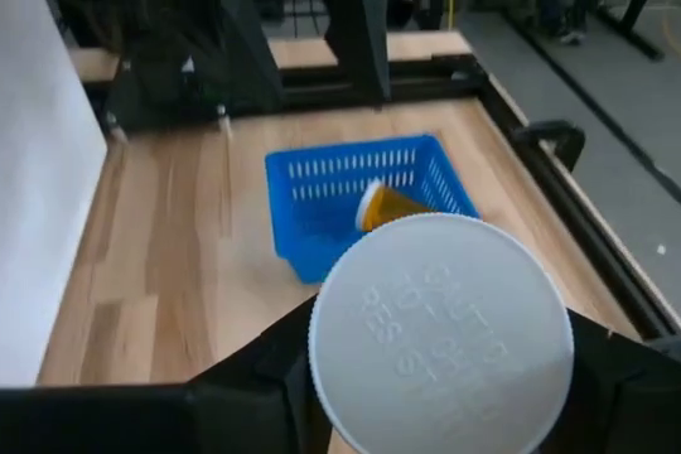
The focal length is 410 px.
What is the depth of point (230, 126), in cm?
45.4
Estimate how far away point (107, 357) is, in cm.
28.1
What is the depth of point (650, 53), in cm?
265.5
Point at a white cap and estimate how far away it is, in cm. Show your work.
Pixel: (442, 334)
Opposite edges: (309, 333), (570, 333)
Span in pixels = 570 − 309 = 261 px
Physical span ≈ 4.4 cm
Depth = focal length × physical span / span in pixels = 410 × 4.4 / 261 = 6.9 cm
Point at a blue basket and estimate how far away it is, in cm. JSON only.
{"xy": [322, 175], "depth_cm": 37.4}
